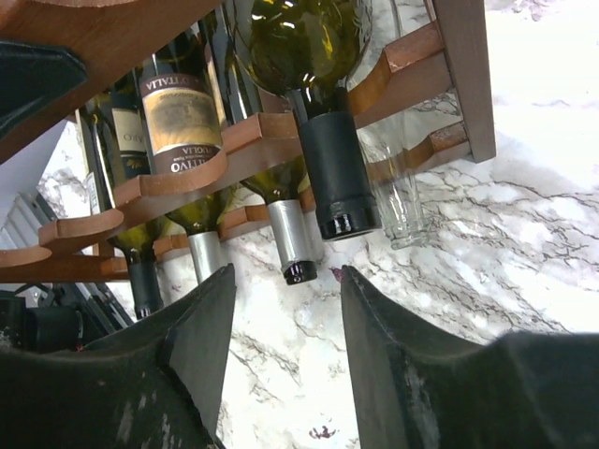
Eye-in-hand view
the depth at the spot at 156,60 in cm? A rough figure will do. Leave out the unit. 35
For the log: distance between the spot at 163,240 and the spot at 242,231 in cm? A rough figure will do. Leave out the unit. 9
What is the distance between the camera and the spot at 281,226 in cm? A rough figure will do. Leave out the unit. 30
From where this photo was taken, how far away is the spot at 242,231 in cm? A rough figure will do. Leave out the unit. 36
I'm wondering how far the spot at 156,60 is from the spot at 281,226. Use cm. A rough figure will do. Leave out the unit. 21
I'd like the distance from the camera to the spot at 401,92. Use cm. A rough figure will do. Leave out the unit. 17
